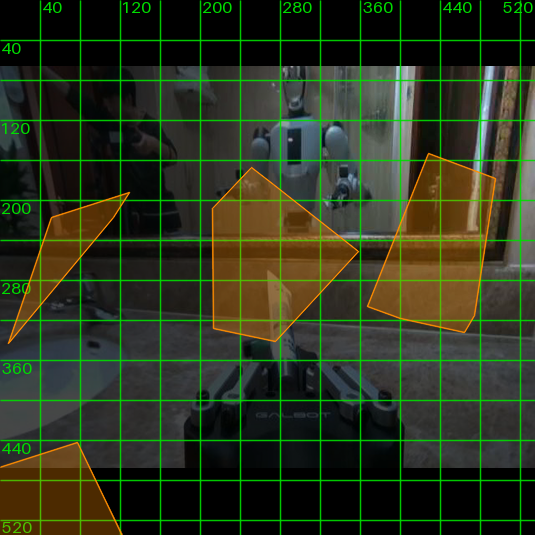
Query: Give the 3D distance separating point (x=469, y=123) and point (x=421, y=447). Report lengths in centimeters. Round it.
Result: distance from point (x=469, y=123) to point (x=421, y=447) is roughly 123 cm
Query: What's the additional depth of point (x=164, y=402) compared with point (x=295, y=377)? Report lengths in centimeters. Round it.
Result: In this image, point (x=164, y=402) is behind point (x=295, y=377) by roughly 32 cm.
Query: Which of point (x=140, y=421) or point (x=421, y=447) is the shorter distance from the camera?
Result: Depth-wise, of point (x=140, y=421) and point (x=421, y=447), the nearer is point (x=421, y=447).
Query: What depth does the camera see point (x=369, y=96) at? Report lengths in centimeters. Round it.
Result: Judging by eye, point (x=369, y=96) is 279 cm from the camera.
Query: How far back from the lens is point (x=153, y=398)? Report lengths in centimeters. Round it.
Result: From the lens, point (x=153, y=398) is about 51 cm away.
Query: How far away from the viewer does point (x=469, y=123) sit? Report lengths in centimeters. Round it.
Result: In this image, the depth of point (x=469, y=123) is roughly 119 cm.
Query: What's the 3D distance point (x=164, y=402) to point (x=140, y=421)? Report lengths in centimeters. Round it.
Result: The segment joining point (x=164, y=402) and point (x=140, y=421) has a length of 5 cm.
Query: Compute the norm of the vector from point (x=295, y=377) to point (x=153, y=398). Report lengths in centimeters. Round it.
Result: Measured point to point, point (x=295, y=377) and point (x=153, y=398) are 43 cm apart.
